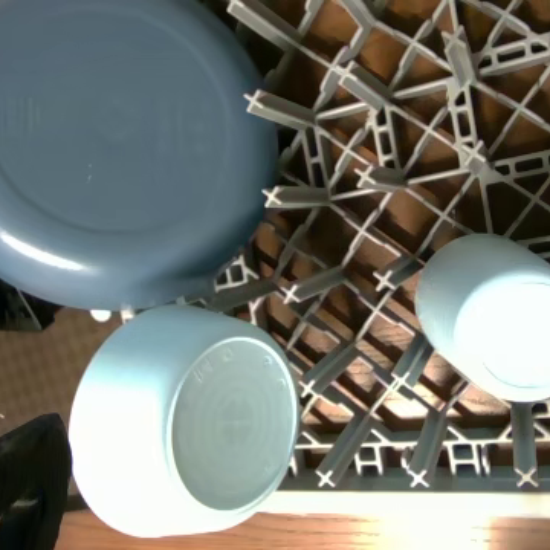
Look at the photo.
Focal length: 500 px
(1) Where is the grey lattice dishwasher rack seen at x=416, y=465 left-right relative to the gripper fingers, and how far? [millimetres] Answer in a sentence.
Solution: I need to move sideways to line up with the grey lattice dishwasher rack seen at x=416, y=465, and the move is 46 millimetres to the right.
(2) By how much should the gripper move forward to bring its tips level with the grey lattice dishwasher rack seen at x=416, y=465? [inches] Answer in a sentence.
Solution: The axial distance from the jaws to the grey lattice dishwasher rack seen at x=416, y=465 is 5.2 inches.
